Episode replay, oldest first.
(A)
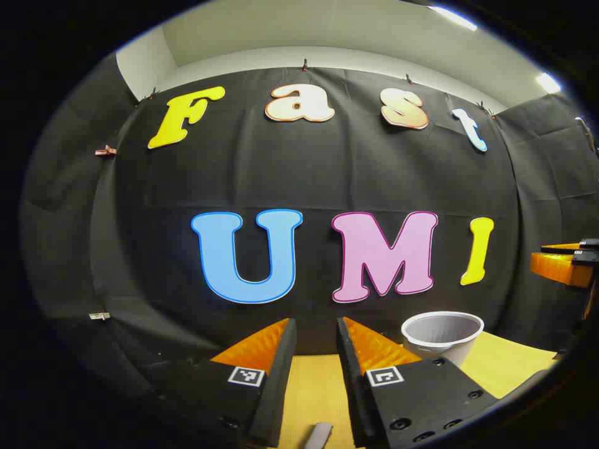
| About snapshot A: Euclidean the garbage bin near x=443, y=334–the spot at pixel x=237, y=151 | 919mm |
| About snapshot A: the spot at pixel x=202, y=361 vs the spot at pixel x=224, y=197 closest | the spot at pixel x=202, y=361 |
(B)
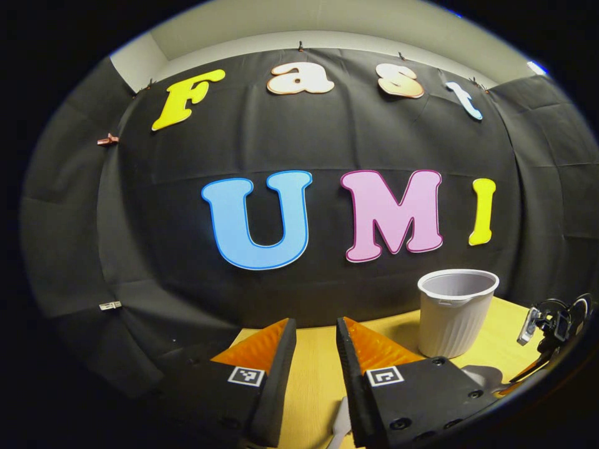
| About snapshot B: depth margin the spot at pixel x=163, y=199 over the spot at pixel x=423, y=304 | 173mm |
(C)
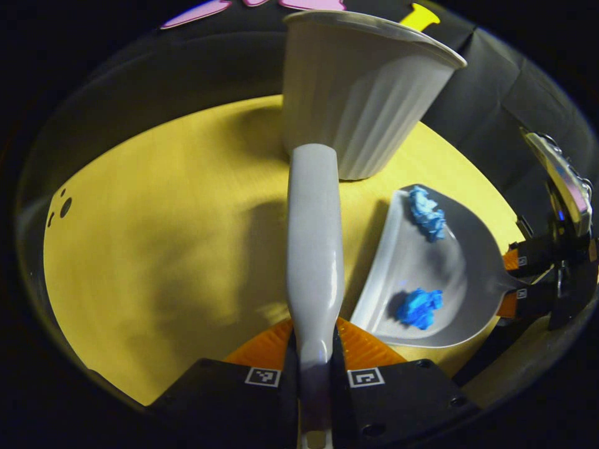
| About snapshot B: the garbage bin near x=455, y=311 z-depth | 308mm |
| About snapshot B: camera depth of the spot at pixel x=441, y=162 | 534mm |
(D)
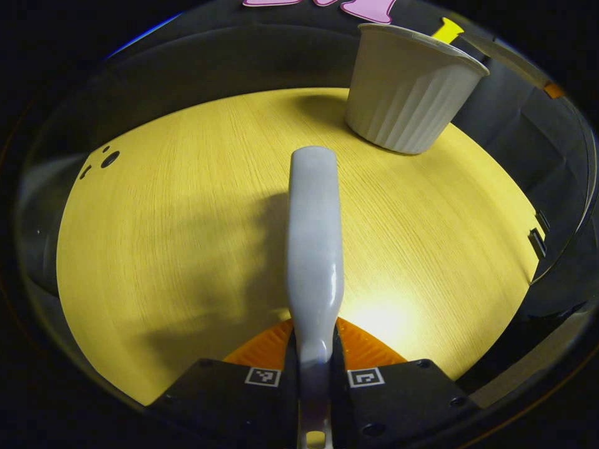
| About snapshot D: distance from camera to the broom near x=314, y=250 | 113mm |
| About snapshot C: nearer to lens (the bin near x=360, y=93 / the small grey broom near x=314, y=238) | the small grey broom |
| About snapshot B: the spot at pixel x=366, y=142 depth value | 549mm |
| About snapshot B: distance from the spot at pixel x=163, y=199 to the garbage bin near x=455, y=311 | 922mm |
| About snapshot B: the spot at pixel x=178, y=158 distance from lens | 564mm |
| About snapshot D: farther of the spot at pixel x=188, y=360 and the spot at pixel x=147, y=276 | the spot at pixel x=147, y=276 |
